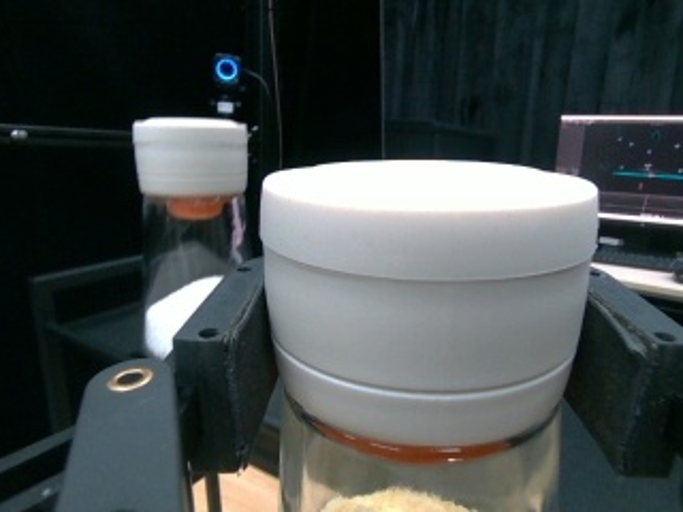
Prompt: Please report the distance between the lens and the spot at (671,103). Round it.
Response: Roughly 176cm from the viewpoint.

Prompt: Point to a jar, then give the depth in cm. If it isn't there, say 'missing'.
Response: (430,310), 6cm

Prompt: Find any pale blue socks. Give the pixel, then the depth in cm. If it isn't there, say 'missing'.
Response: missing

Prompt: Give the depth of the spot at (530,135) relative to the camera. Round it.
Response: Around 212cm.

